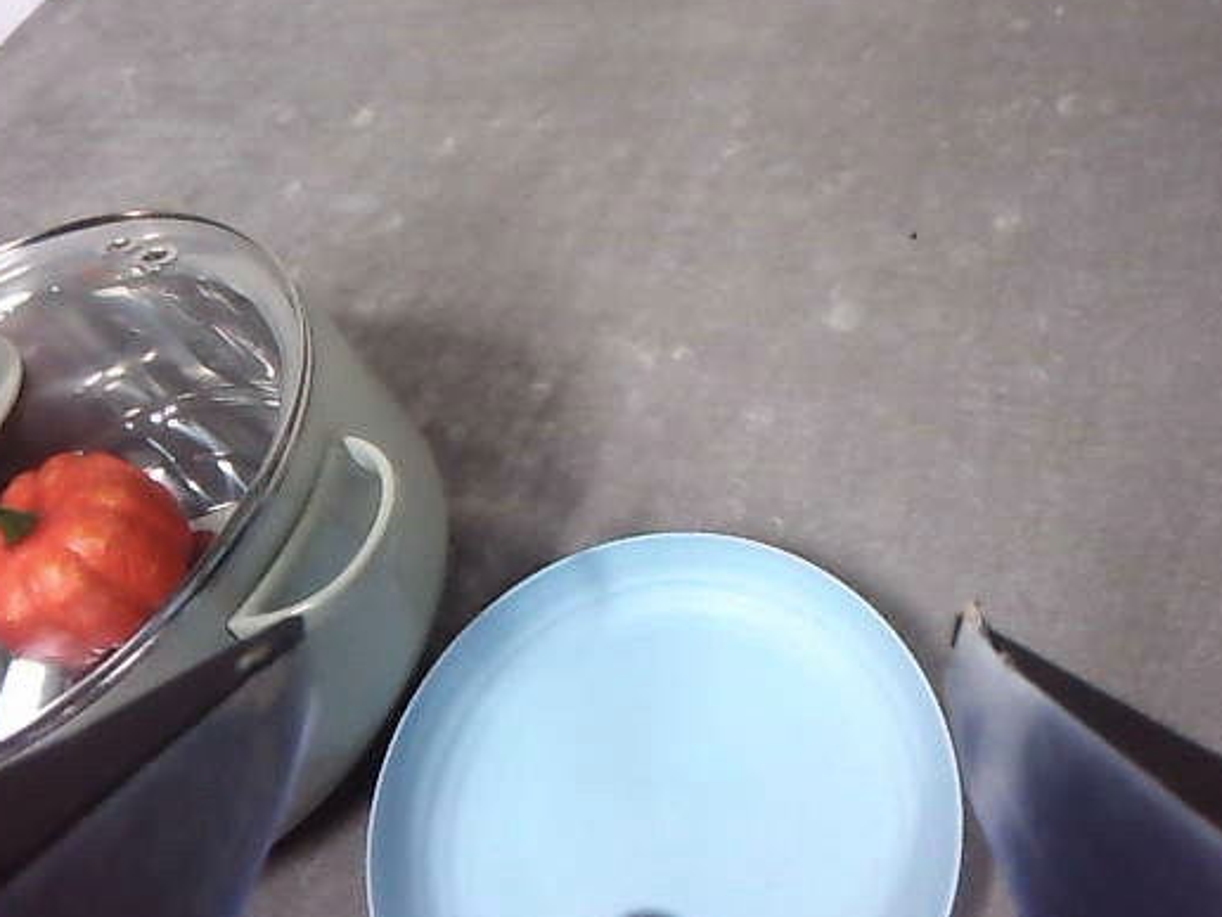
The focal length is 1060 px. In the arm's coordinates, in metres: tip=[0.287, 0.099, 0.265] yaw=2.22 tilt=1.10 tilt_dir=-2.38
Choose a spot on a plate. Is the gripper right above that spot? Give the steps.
Plate: pixel (673, 783)
Where the gripper would land: below the picture
Offset right in the picture ~ -0.038 m
Offset up in the picture ~ 0.087 m
Picture right, in the arm's axes = (cos(yaw), sin(yaw)) = (cos(2.22), sin(2.22)) = (-0.605, 0.797)
Picture up, in the arm's axes = (-sin(yaw), cos(yaw)) = (-0.797, -0.605)
Move = offset right * picture right + offset up * picture up = -0.038 * (-0.605, 0.797) + 0.087 * (-0.797, -0.605) = (-0.046, -0.083) m
New position = tip + move = (0.287, 0.099) + (-0.046, -0.083) = (0.241, 0.016) m
Length of the move = sqrt((-0.046)**2 + (-0.083)**2) = 0.095 m
Lined up (within 0.02 m)? 0.095 >= 0.02, so no
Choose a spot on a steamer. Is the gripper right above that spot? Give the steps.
Steamer: pixel (365, 560)
Where the gripper would land: below the picture
Offset right in the picture ~ -0.108 m
Offset up in the picture ~ 0.112 m
Picture right, in the arm's axes = (cos(yaw), sin(yaw)) = (cos(2.22), sin(2.22)) = (-0.605, 0.797)
Picture up, in the arm's axes = (-sin(yaw), cos(yaw)) = (-0.797, -0.605)
Move = offset right * picture right + offset up * picture up = -0.108 * (-0.605, 0.797) + 0.112 * (-0.797, -0.605) = (-0.024, -0.154) m
New position = tip + move = (0.287, 0.099) + (-0.024, -0.154) = (0.263, -0.055) m
Length of the move = sqrt((-0.024)**2 + (-0.154)**2) = 0.156 m
Lined up (within 0.02 m)? 0.156 >= 0.02, so no
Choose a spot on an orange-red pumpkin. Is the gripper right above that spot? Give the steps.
Orange-red pumpkin: pixel (76, 550)
Where the gripper would land: below the picture
Offset right in the picture ~ -0.233 m
Offset up in the picture ~ 0.149 m
Picture right, in the arm's axes = (cos(yaw), sin(yaw)) = (cos(2.22), sin(2.22)) = (-0.605, 0.797)
Picture up, in the arm's axes = (-sin(yaw), cos(yaw)) = (-0.797, -0.605)
Move = offset right * picture right + offset up * picture up = -0.233 * (-0.605, 0.797) + 0.149 * (-0.797, -0.605) = (0.022, -0.276) m
New position = tip + move = (0.287, 0.099) + (0.022, -0.276) = (0.309, -0.177) m
Length of the move = sqrt(0.022**2 + (-0.276)**2) = 0.277 m
Lined up (within 0.02 m)? 0.277 >= 0.02, so no
